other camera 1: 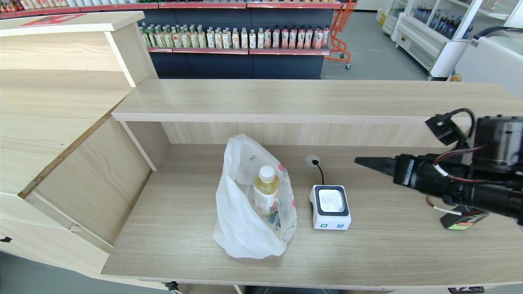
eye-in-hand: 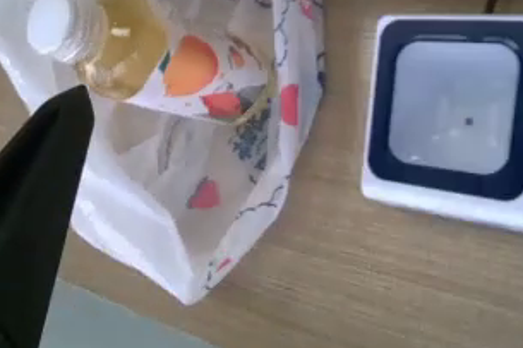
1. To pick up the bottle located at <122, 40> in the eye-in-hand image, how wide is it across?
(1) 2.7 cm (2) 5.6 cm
(2)
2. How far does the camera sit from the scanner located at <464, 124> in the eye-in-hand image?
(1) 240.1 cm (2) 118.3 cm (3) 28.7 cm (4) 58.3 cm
(3)
